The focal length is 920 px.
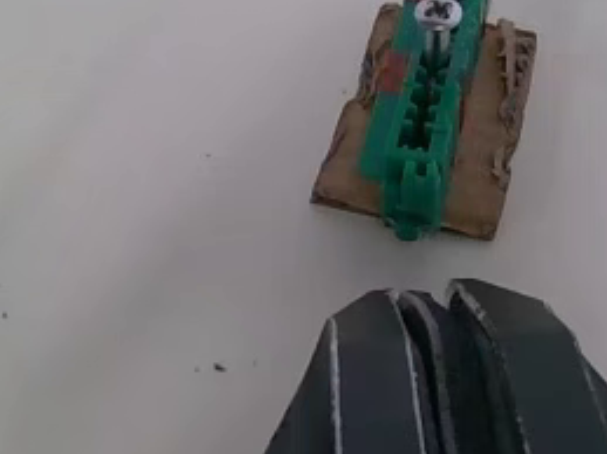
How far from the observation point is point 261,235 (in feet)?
0.43

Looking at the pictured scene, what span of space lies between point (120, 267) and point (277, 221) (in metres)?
0.02

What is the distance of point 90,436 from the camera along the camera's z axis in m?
0.11

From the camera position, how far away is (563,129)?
0.14m

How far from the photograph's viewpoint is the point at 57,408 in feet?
0.38

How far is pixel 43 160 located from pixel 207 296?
0.04 meters

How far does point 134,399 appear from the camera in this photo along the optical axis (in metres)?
0.12

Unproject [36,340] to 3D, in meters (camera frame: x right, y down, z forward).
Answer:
(-0.035, 0.015, 0.122)

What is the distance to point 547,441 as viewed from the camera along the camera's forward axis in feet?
0.21

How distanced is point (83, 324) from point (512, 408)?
0.07m

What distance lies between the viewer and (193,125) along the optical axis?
0.466 ft

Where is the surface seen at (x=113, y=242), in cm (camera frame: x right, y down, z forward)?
(-2.7, 0.2, 13.0)

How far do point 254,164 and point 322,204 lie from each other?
0.49 inches

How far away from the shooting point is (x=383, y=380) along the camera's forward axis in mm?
71

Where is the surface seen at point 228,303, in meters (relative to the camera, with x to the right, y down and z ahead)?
(-0.010, 0.010, 0.125)

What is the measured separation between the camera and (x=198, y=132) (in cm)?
14.1
